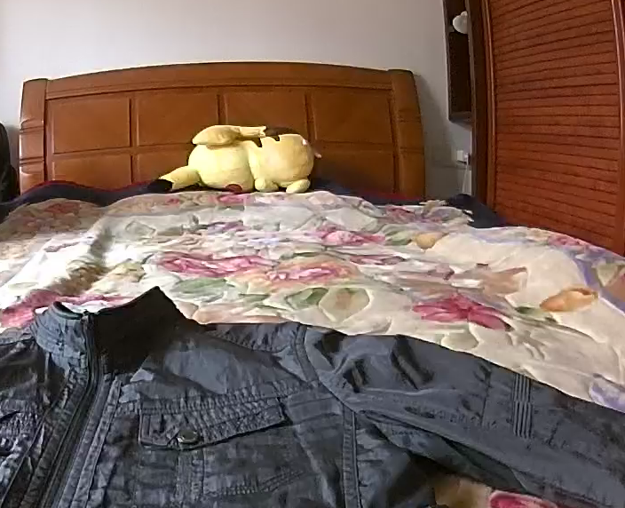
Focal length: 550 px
depth order the spot at pixel <497, 491> vs the spot at pixel <21, 25> - farther	The spot at pixel <21, 25>.
farther from viewpoint the spot at pixel <481, 87> vs the spot at pixel <450, 108>	The spot at pixel <450, 108>.
viewer distance to the spot at pixel <179, 408>	15 inches.
the spot at pixel <622, 273> depth estimate	31 inches.
the spot at pixel <471, 488> range from camera	14 inches.
